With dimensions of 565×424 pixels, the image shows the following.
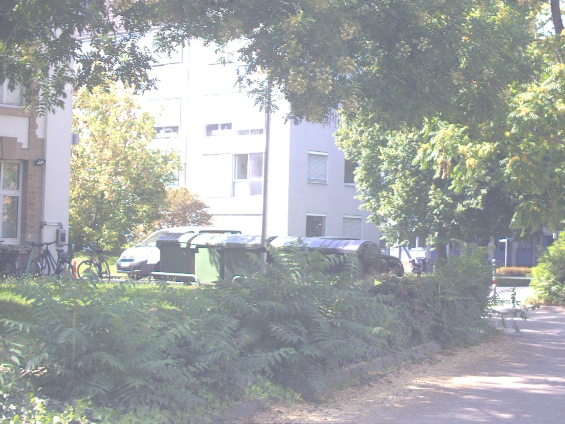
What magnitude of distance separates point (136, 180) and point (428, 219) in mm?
12074

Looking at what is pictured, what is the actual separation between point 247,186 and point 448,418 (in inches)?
2023

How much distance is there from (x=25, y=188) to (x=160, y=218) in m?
17.0

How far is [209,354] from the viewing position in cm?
887

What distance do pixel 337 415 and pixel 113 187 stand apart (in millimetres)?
38670

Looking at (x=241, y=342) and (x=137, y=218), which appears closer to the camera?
(x=241, y=342)

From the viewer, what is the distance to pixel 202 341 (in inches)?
351

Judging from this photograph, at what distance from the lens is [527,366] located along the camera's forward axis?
15071 millimetres

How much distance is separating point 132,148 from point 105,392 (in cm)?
4149

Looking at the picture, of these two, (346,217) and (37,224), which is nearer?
(37,224)

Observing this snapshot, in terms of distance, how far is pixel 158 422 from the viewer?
7864 millimetres

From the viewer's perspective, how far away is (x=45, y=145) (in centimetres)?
3262

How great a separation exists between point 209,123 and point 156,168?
48.8ft

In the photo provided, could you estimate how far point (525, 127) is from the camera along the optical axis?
89.5ft

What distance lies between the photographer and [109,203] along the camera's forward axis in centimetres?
4949

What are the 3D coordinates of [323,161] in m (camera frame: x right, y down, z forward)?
(2.04, -2.51, 60.36)

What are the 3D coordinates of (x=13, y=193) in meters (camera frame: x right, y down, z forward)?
(-7.17, -0.50, 32.27)

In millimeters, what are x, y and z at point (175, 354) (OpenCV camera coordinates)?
(-787, 1045, 8926)

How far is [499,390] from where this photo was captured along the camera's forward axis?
40.5 feet

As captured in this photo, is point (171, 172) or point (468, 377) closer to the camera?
point (468, 377)

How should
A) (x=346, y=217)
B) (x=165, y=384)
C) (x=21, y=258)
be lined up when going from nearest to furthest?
1. (x=165, y=384)
2. (x=21, y=258)
3. (x=346, y=217)

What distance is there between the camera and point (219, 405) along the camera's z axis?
8.77 m

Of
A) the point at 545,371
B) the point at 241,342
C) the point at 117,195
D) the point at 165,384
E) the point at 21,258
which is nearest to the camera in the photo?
the point at 165,384
